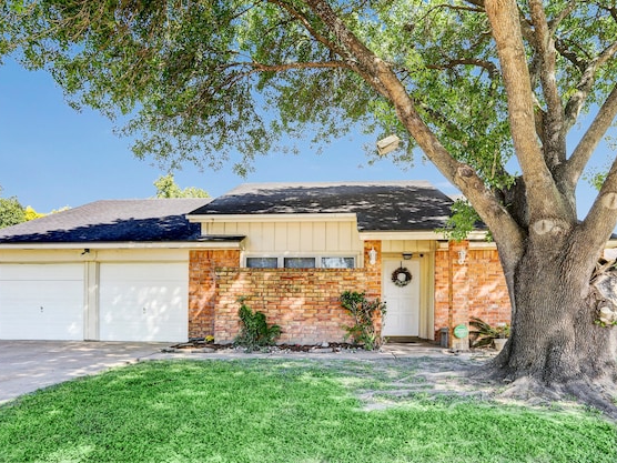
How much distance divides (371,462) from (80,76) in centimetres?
707

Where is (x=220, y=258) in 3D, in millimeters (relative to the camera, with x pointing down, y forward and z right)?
(664, 10393, -2202)

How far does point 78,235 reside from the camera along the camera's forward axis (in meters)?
10.7

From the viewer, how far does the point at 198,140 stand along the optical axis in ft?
32.3

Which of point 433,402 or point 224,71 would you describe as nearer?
point 433,402

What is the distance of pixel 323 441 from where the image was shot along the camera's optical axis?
372 centimetres

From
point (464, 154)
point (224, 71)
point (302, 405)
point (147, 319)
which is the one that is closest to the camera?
point (302, 405)

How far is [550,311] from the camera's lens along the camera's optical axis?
5.65 meters

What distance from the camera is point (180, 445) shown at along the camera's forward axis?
3.59 meters

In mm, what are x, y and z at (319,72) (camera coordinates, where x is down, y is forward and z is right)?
(-3741, 9856, 246)

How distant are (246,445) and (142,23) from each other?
6.56 metres

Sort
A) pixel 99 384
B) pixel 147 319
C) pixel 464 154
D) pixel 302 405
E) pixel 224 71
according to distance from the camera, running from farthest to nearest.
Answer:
1. pixel 147 319
2. pixel 224 71
3. pixel 464 154
4. pixel 99 384
5. pixel 302 405

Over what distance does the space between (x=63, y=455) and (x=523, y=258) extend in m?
5.91

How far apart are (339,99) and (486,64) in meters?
3.46

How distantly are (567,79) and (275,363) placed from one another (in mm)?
9058

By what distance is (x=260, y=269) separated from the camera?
9.68m

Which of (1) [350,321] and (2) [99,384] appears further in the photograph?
(1) [350,321]

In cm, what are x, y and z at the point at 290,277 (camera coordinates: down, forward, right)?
(105, 964, -42)

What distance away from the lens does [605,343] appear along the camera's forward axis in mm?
5656

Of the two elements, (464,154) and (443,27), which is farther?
(443,27)

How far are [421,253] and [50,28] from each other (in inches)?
363

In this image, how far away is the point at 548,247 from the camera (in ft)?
18.9

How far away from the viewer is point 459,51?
30.8ft
